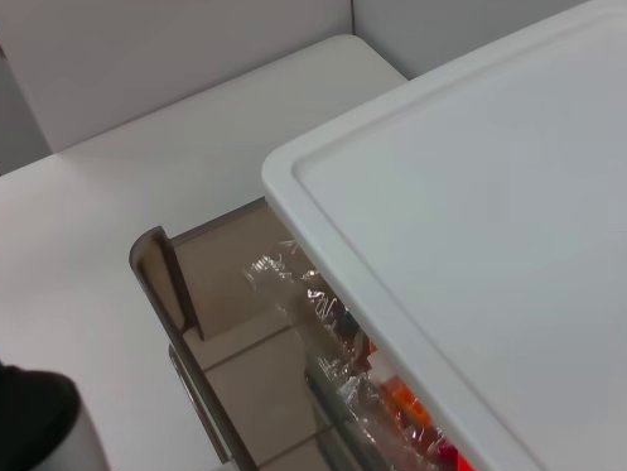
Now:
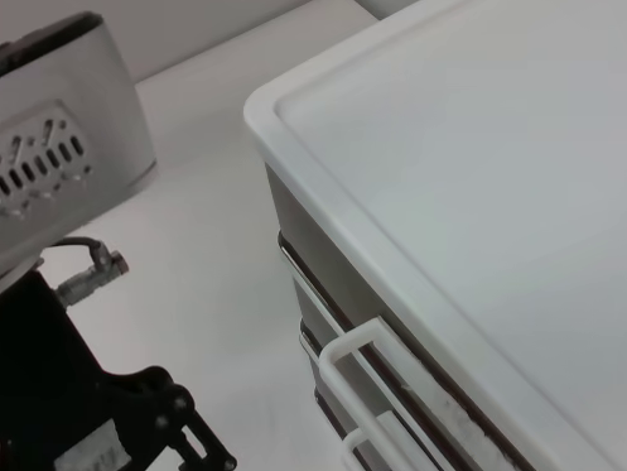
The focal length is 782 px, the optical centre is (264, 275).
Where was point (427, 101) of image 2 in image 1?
[446, 168]
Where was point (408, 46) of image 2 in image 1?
[428, 110]
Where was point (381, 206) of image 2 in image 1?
[399, 273]
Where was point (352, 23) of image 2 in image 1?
[363, 66]
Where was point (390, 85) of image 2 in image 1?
[410, 149]
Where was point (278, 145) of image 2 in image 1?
[297, 205]
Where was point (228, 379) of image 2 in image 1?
hidden
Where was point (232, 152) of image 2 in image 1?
[240, 189]
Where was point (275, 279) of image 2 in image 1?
hidden
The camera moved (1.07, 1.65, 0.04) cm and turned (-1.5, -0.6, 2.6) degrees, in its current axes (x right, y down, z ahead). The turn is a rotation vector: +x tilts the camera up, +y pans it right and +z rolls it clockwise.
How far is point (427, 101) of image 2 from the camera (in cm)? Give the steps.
In image 1: (446, 168)
Lens distortion: small
Corrected for the turn = (446, 168) rotated by (1.5, 0.6, -2.6) degrees = (450, 138)
Parallax in y = 138 - 101 = 37 px
Pixels from centre = 138 - 275 = -137 px
Depth = (focal length * move down - pixels from centre * move ahead) / parallax = (782 * 1.65 - (-137) * 0.04) / 37 = (1290.3 - (-5.48)) / 37 = 1295.78 / 37 = 35.0 cm
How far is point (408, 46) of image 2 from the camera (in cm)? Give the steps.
In image 1: (428, 110)
Lens distortion: small
Corrected for the turn = (428, 110) rotated by (1.5, 0.6, -2.6) degrees = (429, 81)
Parallax in y = 81 - 46 = 35 px
Pixels from centre = 81 - 275 = -194 px
Depth = (focal length * move down - pixels from centre * move ahead) / parallax = (782 * 1.65 - (-194) * 0.04) / 35 = (1290.3 - (-7.76)) / 35 = 1298.06 / 35 = 37.1 cm
